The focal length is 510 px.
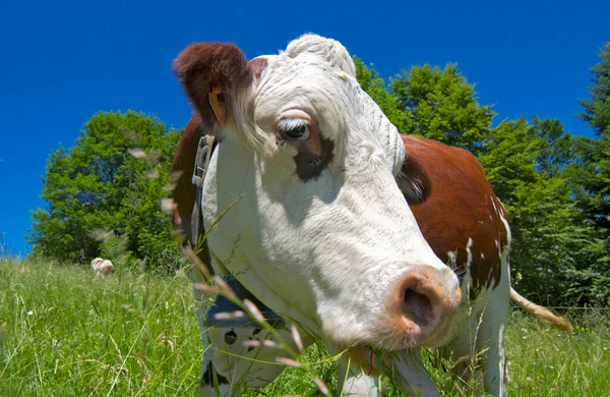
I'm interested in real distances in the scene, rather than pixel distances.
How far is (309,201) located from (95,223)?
80.7 feet

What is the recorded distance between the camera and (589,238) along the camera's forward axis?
1481 cm

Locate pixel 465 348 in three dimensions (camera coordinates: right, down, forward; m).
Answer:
(1.16, 1.08, 3.68)

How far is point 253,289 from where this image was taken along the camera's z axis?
2.18 m

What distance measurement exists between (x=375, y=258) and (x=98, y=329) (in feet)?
8.69

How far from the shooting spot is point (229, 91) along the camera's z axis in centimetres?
204

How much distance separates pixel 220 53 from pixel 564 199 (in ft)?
68.5

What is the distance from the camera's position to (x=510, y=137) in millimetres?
21094

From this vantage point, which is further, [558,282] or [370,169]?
[558,282]

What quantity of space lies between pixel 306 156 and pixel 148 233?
1.53m

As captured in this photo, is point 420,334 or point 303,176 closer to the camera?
point 420,334

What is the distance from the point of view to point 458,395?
2990 mm

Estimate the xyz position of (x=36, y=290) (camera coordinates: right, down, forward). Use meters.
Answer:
(-2.37, 0.81, 4.49)

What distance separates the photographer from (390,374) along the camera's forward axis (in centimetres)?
175

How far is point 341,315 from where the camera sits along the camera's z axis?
1.73m

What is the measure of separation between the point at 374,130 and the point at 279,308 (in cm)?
82

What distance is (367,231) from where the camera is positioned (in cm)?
172

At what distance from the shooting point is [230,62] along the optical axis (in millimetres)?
1993

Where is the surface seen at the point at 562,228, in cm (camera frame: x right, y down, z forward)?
(919, 107, 1819)

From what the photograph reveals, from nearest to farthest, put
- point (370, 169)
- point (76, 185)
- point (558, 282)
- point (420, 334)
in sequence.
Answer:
point (420, 334), point (370, 169), point (558, 282), point (76, 185)

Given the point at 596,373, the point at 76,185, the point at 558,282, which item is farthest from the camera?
the point at 76,185

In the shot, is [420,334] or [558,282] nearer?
[420,334]

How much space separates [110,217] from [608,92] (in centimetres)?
2118
